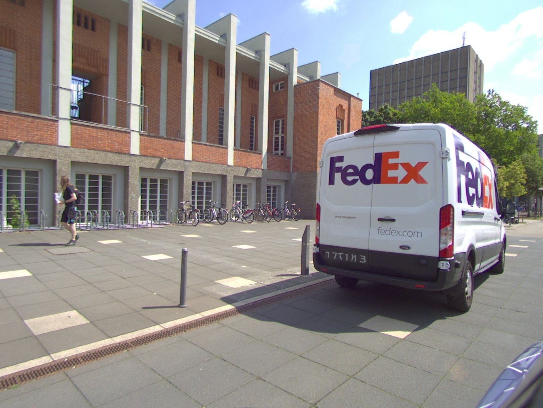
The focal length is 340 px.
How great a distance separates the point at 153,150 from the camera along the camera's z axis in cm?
1567

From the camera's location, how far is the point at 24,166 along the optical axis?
12.1 metres

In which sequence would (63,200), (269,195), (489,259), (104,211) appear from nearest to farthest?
(489,259), (63,200), (104,211), (269,195)

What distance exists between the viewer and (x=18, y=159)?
12.0 metres

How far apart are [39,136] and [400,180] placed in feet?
42.7

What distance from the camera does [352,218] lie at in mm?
5014

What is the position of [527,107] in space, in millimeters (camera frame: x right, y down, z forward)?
(36918, -13368, 51383)

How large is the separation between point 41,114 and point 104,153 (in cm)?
353

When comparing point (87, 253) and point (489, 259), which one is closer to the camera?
point (489, 259)

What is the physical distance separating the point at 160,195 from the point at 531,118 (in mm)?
57624

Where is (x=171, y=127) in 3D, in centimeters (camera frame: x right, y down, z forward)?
(-581, -430, 1922)

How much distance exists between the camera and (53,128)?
12.4 meters

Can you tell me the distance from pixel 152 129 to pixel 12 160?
7.55 metres

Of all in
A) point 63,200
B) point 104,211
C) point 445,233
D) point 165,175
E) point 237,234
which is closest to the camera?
point 445,233

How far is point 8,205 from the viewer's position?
471 inches

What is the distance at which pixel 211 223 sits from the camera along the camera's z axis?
1683 cm

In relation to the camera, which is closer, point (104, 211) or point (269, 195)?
point (104, 211)

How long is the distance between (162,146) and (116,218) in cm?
391

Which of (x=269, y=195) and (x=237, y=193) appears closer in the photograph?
(x=237, y=193)

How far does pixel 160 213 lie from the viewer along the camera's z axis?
17.1 metres

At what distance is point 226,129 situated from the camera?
19321 mm

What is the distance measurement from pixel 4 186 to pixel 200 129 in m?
11.1

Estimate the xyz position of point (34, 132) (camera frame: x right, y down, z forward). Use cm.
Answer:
(-887, -257, 1197)
